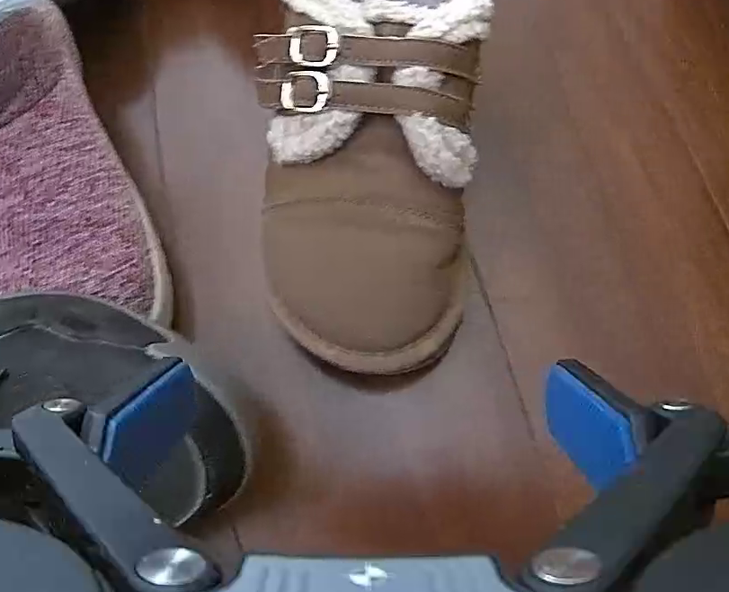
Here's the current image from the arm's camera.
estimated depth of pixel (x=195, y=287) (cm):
33.6
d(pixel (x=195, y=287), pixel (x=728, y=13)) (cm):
38.3
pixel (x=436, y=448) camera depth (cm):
30.8
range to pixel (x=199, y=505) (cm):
24.3
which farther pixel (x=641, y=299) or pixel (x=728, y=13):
pixel (x=728, y=13)
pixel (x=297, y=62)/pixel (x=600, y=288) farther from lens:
pixel (x=600, y=288)
